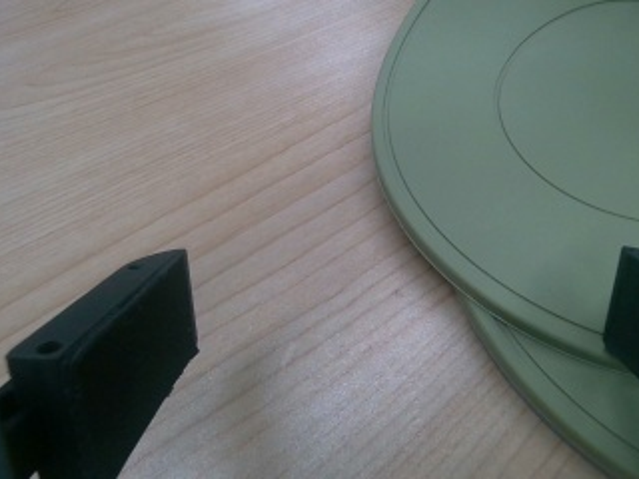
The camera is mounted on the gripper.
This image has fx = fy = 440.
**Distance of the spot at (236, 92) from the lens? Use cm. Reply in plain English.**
About 17.5 cm from the camera.

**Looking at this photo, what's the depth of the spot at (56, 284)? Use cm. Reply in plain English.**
About 13.8 cm from the camera.

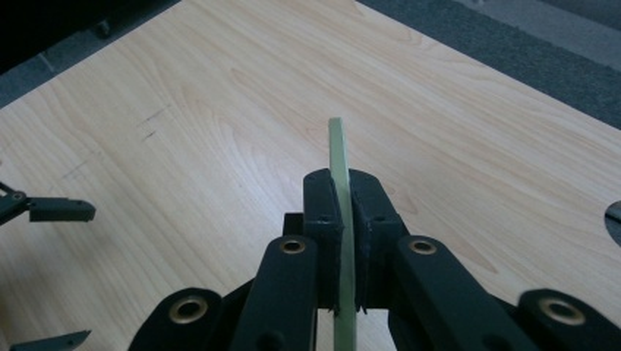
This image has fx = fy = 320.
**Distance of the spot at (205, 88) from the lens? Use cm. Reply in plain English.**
About 35.1 cm from the camera.

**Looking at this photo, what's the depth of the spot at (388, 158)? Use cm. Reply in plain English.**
About 29.2 cm from the camera.

